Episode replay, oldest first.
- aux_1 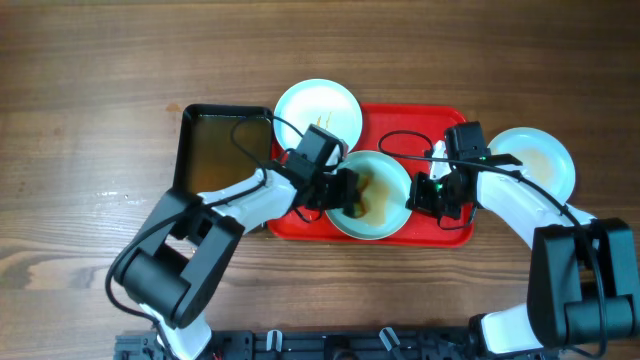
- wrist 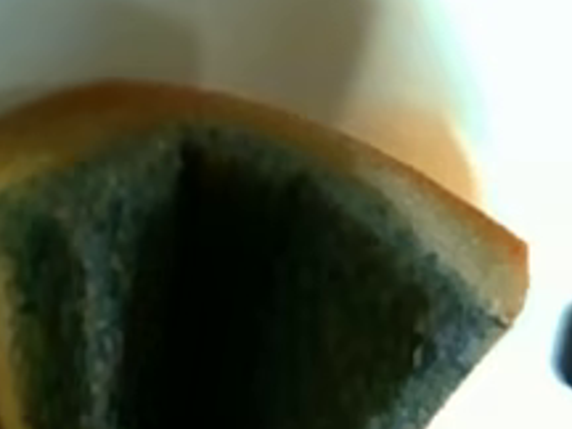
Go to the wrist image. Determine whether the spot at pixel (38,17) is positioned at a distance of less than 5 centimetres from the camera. no
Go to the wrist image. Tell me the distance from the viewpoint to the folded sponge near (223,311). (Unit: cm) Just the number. 7.8
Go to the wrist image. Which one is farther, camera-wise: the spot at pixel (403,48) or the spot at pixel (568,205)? spot at pixel (568,205)
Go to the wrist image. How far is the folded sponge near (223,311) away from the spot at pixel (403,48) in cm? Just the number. 5.7
